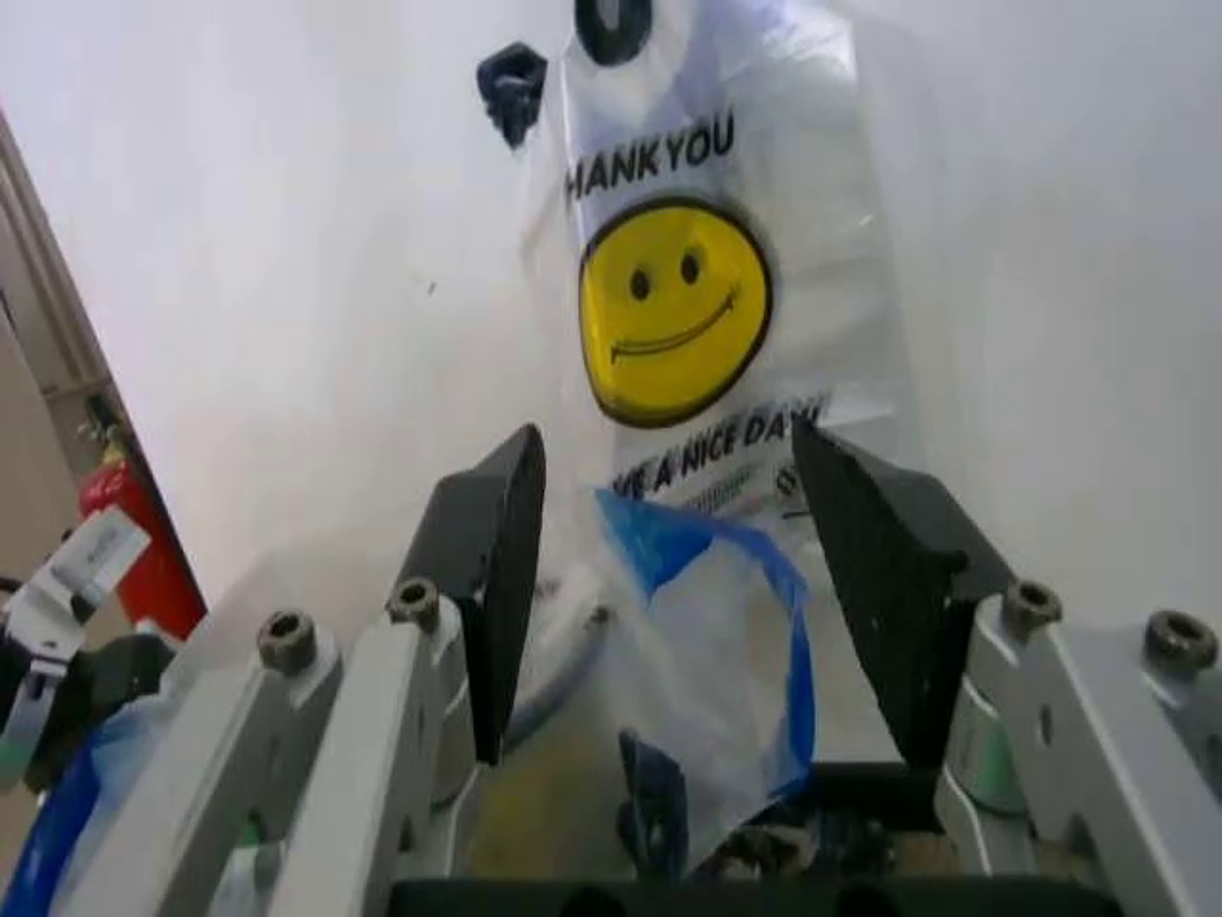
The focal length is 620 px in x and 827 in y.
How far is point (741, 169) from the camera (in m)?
0.42
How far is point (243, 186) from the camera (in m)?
0.63
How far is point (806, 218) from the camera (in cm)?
41.1
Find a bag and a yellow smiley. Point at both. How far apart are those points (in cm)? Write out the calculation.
Bag: at (707, 243), depth ~ 44.0 cm
Yellow smiley: at (676, 285), depth ~ 43.4 cm
Offset across the image ~ 3.3 cm
Depth offset = 44.0 - 43.4 = 0.6 cm
Straight-line distance = sqrt(offset across the image**2 + depth offset**2) = sqrt(3.3**2 + 0.6**2) = 3.4 cm
